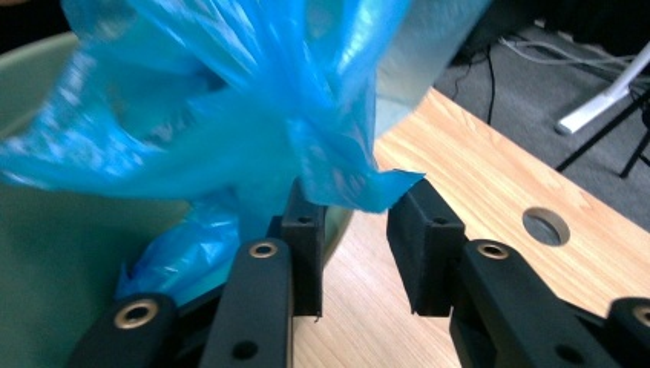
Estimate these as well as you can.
Judging by eye, the bin wall at (54, 253) is 21.2 centimetres from the camera.
Behind the surface at (448, 123), at a greater camera distance, sits the surface at (601, 77), by 112.9 centimetres.
Straight-line distance, the surface at (448, 123) to the bin wall at (54, 253): 44.5 centimetres.
